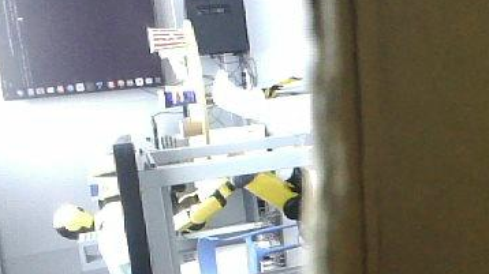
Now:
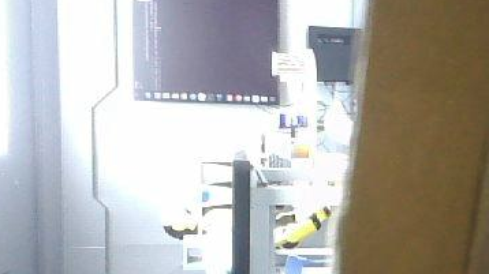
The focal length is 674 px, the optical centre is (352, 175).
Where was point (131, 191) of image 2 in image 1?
[19, 198]
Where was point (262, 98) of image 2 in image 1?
[147, 80]
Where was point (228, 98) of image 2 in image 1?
[110, 85]
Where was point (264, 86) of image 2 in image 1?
[146, 67]
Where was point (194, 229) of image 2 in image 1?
[91, 226]
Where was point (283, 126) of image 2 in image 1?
[170, 104]
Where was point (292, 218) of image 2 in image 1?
[196, 199]
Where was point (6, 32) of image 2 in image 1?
out of view
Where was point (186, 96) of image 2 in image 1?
[63, 88]
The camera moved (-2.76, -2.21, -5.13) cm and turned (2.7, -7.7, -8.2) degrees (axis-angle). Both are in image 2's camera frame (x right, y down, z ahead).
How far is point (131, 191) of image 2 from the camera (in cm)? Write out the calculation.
Same point in image 1: (19, 198)
Lens distortion: small
With the camera's turn undone = (19, 198) rotated by (-2.7, 7.7, 8.2) degrees = (123, 189)
Disparity in x = 123 - 131 = -8 px, too small to triangulate
Depth ~ 500.0 cm
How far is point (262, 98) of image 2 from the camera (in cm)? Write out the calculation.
Same point in image 1: (147, 80)
Lens distortion: small
With the camera's turn undone = (147, 80) rotated by (-2.7, 7.7, 8.2) degrees = (256, 94)
Disparity in x = 256 - 262 = -6 px, too small to triangulate
Depth ~ 508.3 cm
